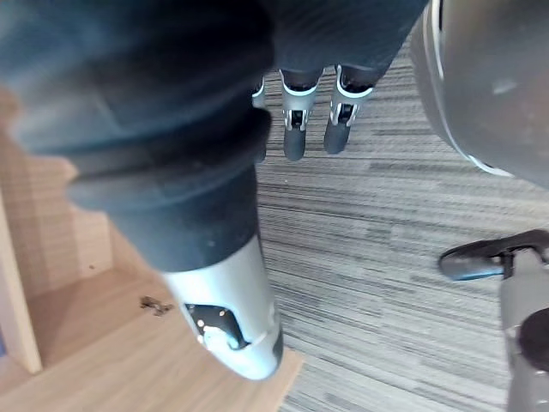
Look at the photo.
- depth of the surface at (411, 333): 0.593m.
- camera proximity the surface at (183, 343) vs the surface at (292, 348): The surface at (183, 343).
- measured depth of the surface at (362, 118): 0.538m.
